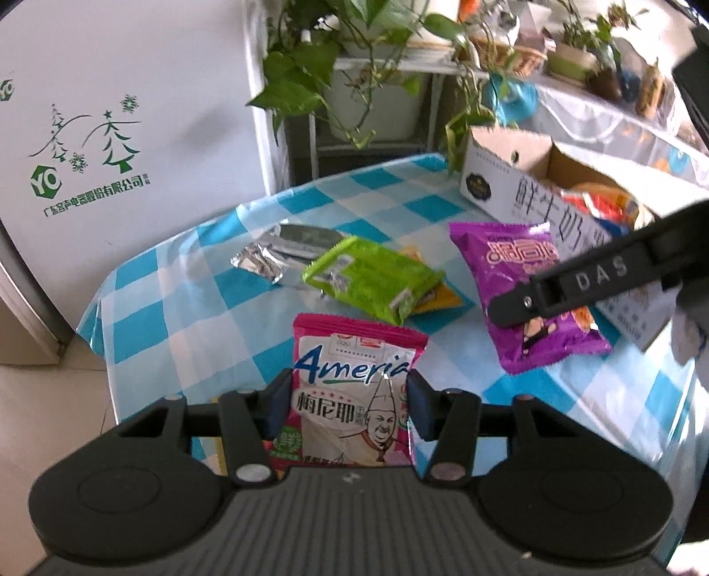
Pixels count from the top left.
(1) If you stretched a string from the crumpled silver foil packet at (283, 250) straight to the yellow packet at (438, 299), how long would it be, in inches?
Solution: Looks like 5.0 inches.
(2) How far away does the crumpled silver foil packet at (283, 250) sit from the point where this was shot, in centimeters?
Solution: Close to 26.1 centimeters.
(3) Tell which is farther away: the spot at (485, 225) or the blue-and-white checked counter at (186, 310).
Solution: My answer is the blue-and-white checked counter at (186, 310).
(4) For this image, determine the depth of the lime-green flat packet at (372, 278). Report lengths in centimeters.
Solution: 22.5 centimeters from the camera.
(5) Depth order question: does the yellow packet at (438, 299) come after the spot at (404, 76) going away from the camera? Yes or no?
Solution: no
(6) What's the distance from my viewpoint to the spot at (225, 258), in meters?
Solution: That's 0.307 meters.
